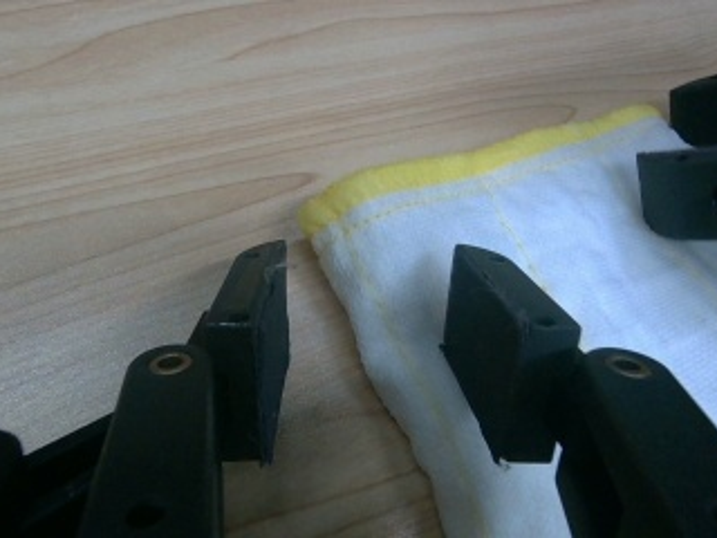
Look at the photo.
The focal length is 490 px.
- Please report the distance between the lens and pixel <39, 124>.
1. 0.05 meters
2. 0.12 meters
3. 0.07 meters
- 2. 0.12 meters
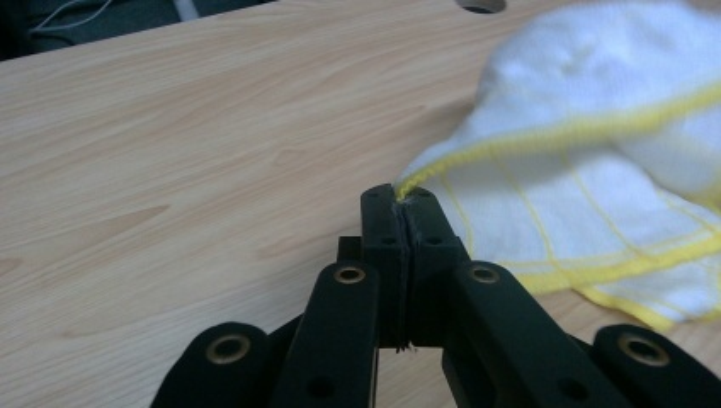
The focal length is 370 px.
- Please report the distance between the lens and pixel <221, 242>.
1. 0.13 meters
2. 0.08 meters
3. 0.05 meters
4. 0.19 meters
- 4. 0.19 meters
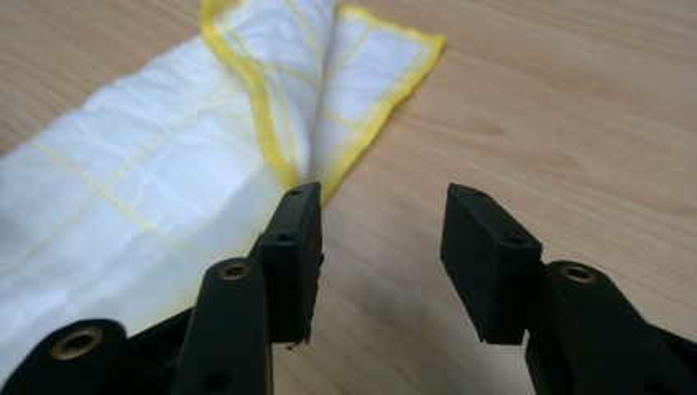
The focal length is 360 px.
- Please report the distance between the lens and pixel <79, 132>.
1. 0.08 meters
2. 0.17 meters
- 2. 0.17 meters
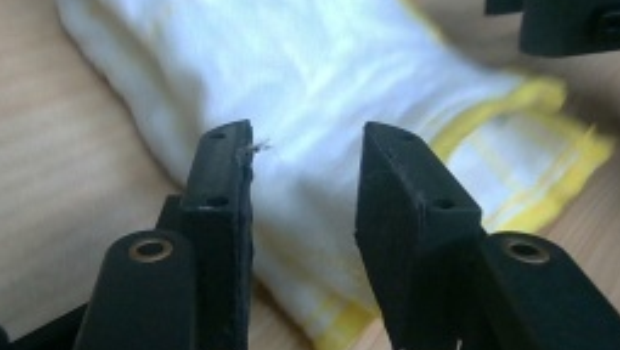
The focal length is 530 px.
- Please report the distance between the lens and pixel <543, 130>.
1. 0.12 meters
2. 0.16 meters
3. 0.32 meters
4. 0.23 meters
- 2. 0.16 meters
